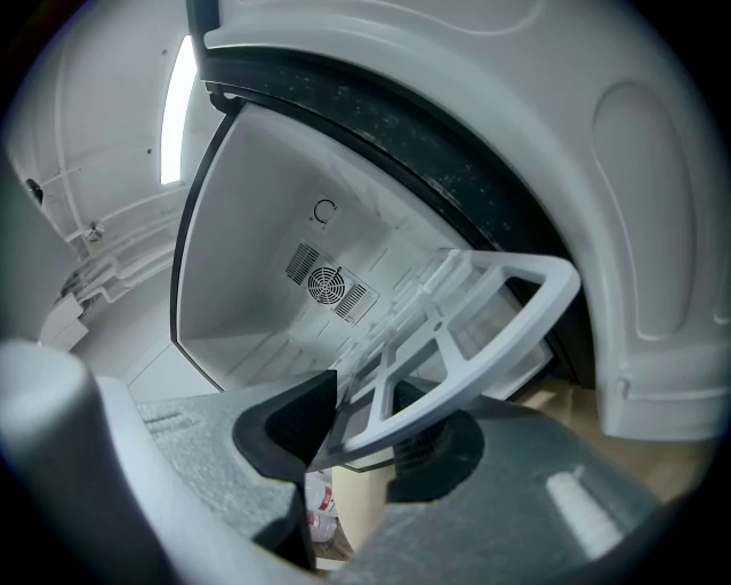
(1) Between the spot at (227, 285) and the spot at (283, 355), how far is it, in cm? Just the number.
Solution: 19.5
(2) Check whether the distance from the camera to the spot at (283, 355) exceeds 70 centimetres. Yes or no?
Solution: No.
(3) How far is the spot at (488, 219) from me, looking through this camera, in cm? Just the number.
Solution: 6.1
